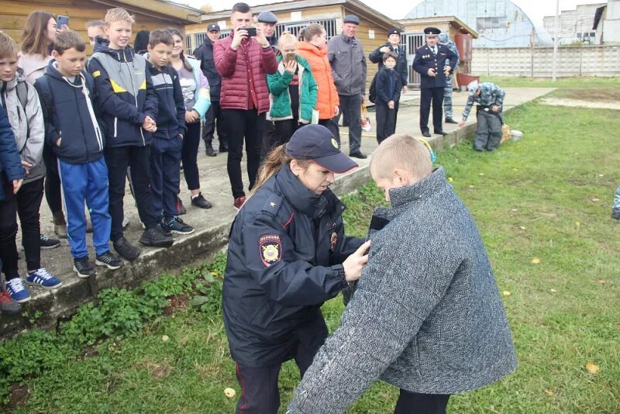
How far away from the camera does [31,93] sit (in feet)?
11.5

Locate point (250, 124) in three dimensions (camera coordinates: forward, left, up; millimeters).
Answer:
(5469, 617, 859)

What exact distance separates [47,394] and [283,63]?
3.97m

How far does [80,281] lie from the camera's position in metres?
3.73

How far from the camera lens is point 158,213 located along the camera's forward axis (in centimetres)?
455

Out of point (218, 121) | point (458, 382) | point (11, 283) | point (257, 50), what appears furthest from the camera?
point (218, 121)

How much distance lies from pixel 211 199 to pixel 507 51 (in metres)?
36.0

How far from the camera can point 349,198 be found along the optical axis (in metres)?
6.80

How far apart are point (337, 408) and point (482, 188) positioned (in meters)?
6.81

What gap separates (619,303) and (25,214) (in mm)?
4743

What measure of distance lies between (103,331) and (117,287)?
389mm

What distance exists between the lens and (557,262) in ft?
17.4

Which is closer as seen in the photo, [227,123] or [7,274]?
[7,274]

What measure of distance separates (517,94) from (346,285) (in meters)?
21.0

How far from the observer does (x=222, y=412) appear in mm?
3164

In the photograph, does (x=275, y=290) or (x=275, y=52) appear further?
(x=275, y=52)

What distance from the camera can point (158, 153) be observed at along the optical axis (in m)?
4.60

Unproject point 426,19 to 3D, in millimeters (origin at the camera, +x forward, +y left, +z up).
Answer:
(22812, -5063, 8125)

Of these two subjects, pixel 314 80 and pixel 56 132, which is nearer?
pixel 56 132

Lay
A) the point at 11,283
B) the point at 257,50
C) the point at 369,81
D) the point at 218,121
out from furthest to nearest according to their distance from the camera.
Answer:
the point at 369,81
the point at 218,121
the point at 257,50
the point at 11,283

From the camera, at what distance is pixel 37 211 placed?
3.76 meters

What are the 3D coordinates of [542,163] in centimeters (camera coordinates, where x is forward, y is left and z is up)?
(947, -418, 78)

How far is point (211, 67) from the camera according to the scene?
26.1 ft
